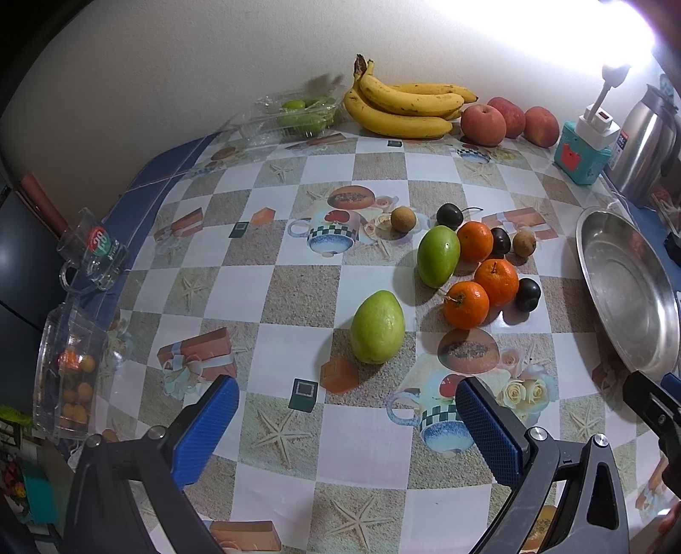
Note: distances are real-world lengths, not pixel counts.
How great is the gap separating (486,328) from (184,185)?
475mm

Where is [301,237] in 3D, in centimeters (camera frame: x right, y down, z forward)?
(-4.5, -6.6, 26.6)

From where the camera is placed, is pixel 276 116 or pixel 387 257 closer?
pixel 387 257

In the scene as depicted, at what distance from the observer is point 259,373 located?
0.204 metres

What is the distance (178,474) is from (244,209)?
309 mm

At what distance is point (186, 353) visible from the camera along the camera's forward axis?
22.0 centimetres

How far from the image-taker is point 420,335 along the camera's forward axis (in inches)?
7.99

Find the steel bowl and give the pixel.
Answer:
(630, 298)

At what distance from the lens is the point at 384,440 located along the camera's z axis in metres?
0.168

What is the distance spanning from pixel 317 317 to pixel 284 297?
3.9cm

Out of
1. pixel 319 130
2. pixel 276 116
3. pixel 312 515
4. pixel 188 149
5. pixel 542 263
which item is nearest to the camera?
pixel 312 515

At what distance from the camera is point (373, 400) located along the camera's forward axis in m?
0.183

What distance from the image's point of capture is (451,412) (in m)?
0.170

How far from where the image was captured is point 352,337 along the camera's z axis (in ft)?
0.598

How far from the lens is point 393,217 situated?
241mm

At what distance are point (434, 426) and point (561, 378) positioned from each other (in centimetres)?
12.7

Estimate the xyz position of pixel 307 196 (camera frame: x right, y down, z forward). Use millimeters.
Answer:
(-45, -125, 295)

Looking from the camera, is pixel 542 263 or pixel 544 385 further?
pixel 542 263
